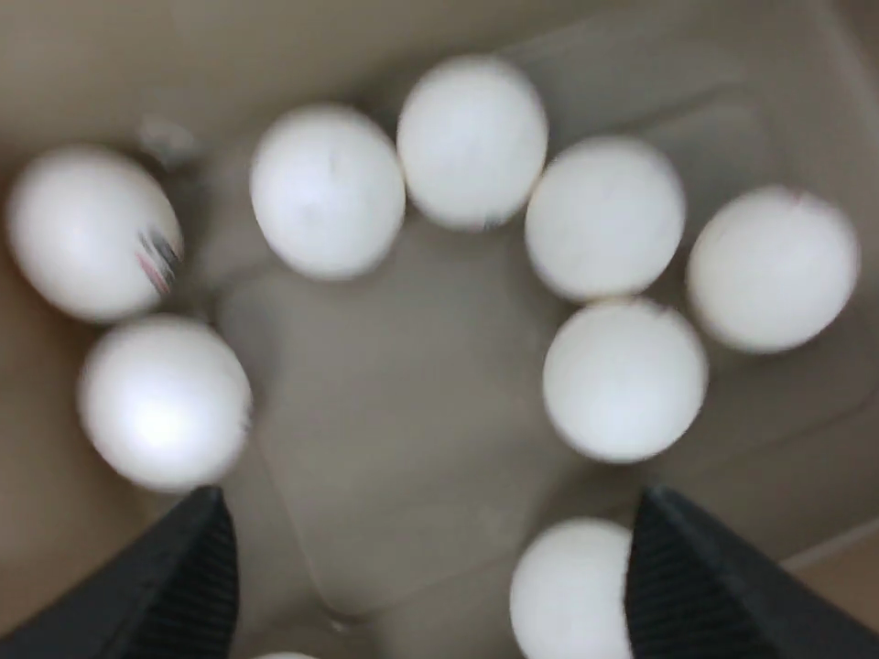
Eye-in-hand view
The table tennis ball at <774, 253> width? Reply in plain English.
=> The table tennis ball at <774, 253> measures 4.1 centimetres across.
